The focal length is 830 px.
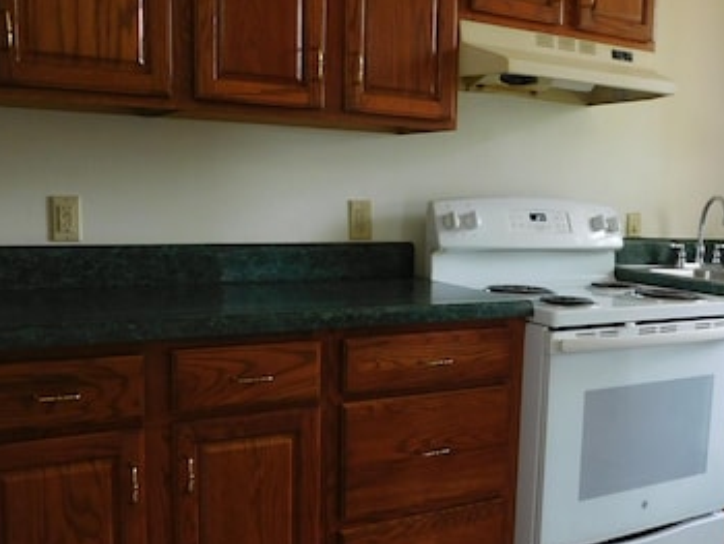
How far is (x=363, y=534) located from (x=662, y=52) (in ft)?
7.37

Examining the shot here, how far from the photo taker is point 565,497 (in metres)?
2.15

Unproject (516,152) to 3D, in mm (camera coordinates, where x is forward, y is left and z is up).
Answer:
(2881, -538, 416)

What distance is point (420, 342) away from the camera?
78.8 inches

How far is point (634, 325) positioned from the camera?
2188mm

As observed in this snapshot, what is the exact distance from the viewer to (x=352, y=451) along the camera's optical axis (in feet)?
6.41

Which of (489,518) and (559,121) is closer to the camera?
(489,518)

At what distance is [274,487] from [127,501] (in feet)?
1.02

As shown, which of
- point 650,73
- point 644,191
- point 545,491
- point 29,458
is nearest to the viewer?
point 29,458

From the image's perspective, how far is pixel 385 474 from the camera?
2.00m

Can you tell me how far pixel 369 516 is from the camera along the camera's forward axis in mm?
1992

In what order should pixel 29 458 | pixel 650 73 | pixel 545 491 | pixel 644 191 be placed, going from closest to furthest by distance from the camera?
pixel 29 458, pixel 545 491, pixel 650 73, pixel 644 191

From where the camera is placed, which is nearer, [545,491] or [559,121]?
[545,491]

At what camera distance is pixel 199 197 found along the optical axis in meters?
2.40

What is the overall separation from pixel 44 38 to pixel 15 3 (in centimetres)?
8

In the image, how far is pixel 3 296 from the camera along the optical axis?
2.09 meters

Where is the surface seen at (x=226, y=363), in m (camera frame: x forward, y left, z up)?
(1.80, 0.28, -0.19)

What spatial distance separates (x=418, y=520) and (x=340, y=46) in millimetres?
1213

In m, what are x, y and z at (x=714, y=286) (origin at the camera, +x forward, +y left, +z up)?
(2.53, -1.12, -0.04)

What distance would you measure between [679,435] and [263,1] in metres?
1.64

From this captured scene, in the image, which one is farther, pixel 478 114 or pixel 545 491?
pixel 478 114

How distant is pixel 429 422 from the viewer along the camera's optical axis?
80.2 inches

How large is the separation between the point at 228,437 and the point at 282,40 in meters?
0.96
